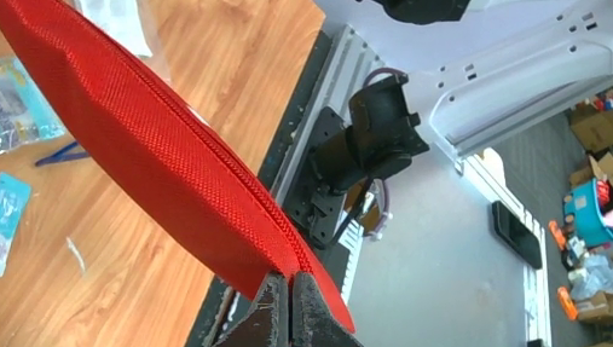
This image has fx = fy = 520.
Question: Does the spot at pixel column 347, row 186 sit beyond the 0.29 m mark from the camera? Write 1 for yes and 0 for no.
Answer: 1

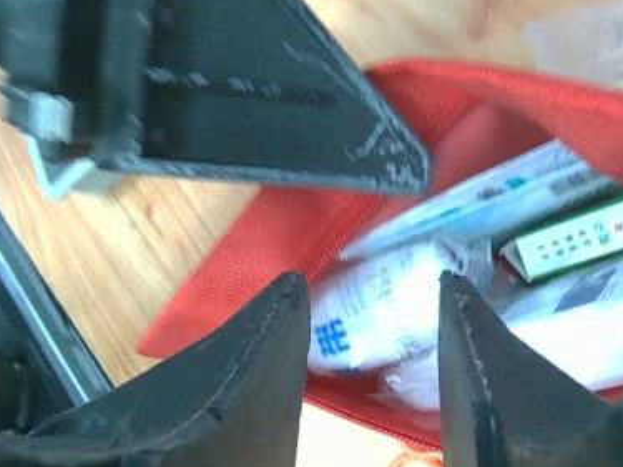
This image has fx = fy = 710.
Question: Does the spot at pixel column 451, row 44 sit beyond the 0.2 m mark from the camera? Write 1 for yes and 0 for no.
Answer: 1

